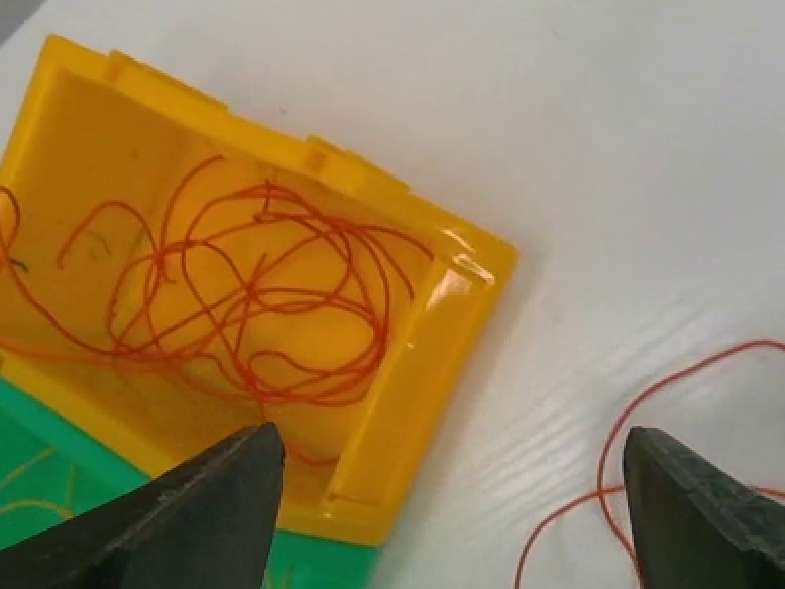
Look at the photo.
Input: The yellow tray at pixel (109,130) sits on which side of the fingers, left or right?
Output: left
Input: is the adjoining orange bin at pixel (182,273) on the gripper's right side
Output: no
Input: If we only count the gripper's forward direction, how far is the adjoining orange bin from the fingertips?
Output: approx. 0.147m
